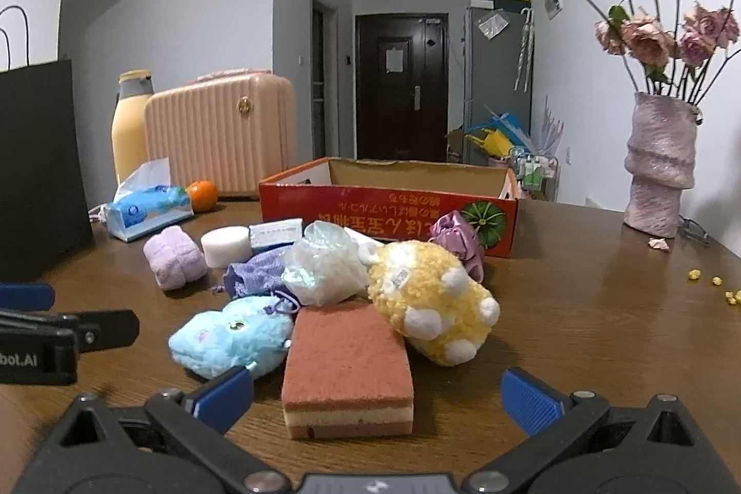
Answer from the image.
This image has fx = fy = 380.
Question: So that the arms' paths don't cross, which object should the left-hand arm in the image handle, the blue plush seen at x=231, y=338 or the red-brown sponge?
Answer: the blue plush

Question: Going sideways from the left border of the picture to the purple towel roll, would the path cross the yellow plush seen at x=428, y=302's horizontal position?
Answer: no

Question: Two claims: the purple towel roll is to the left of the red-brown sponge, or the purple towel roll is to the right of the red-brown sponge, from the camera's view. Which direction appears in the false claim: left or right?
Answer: right

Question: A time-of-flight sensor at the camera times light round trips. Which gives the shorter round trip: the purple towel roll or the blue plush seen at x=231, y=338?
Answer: the blue plush

